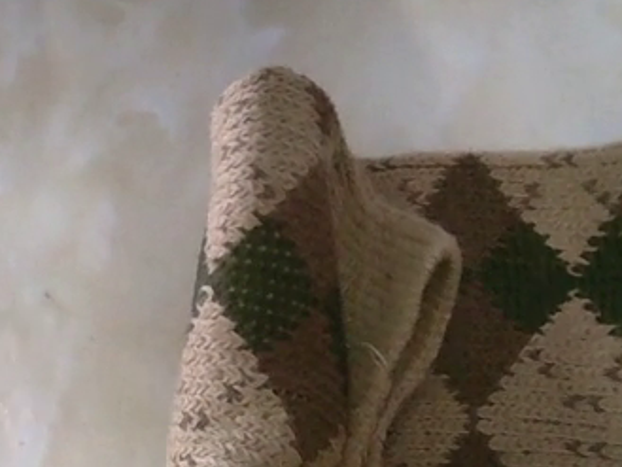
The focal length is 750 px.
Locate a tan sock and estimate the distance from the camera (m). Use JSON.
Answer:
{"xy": [530, 367], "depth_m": 0.105}

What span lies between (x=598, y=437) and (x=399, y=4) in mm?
80

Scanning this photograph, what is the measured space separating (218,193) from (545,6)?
0.07 m

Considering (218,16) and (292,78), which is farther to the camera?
(218,16)

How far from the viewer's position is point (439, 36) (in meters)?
0.13

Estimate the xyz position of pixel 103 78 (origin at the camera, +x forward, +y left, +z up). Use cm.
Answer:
(13.7, 3.9, 2.9)

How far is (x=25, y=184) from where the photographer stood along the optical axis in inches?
5.13

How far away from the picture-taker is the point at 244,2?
0.14m

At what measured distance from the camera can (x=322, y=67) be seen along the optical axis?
0.13 m

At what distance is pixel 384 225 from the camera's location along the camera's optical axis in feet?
0.35

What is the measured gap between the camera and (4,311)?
0.12 m

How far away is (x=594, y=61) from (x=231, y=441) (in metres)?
0.09

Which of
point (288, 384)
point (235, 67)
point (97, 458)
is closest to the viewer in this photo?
point (288, 384)

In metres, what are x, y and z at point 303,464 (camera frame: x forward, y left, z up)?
(0.084, 0.001, -0.026)

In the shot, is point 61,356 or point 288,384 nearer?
point 288,384

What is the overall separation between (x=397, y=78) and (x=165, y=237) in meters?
0.05

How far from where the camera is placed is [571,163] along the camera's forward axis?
116mm

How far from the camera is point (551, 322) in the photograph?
10.7cm
